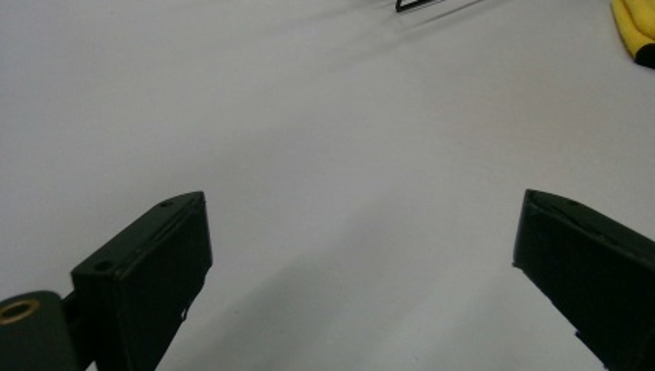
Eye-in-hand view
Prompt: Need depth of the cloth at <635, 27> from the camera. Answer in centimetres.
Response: 33.6 centimetres from the camera.

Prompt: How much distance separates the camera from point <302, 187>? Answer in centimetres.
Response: Around 17.4 centimetres.

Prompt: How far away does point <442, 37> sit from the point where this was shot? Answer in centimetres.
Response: Depth: 29.1 centimetres.

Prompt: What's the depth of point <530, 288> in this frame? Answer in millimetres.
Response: It's about 157 millimetres away.

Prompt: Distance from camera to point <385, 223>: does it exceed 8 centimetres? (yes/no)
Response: Yes.

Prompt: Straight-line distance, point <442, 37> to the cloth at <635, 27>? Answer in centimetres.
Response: The distance is about 21.6 centimetres.

